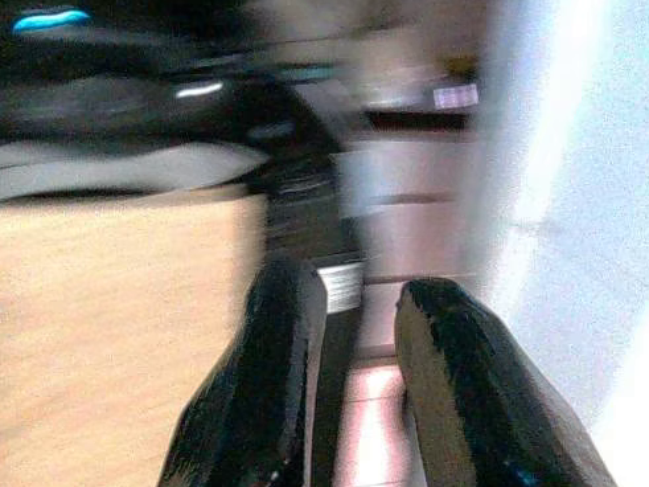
<question>How far back is the surface at (337, 189) relative to the surface at (288, 316), as seen by the camera?</question>
<answer>About 36.1 cm</answer>
<question>Estimate the real-world distance between the surface at (436, 473) and the surface at (529, 245).</question>
<answer>About 36.2 cm</answer>
<question>How far off is the surface at (288, 316) from the surface at (487, 440)?</question>
<answer>About 3.0 cm</answer>
<question>please estimate depth for the surface at (493, 281)</question>
<answer>About 43.0 cm</answer>
<question>Which is farther away in this picture, the surface at (529, 245) or the surface at (487, 440)?</question>
<answer>The surface at (529, 245)</answer>
<question>Determine the additional camera distance of the surface at (245, 253) over the surface at (436, 473).</question>
<answer>About 34.7 cm</answer>
<question>What distance is there between the surface at (245, 253) and the surface at (493, 281)?</question>
<answer>About 20.1 cm</answer>
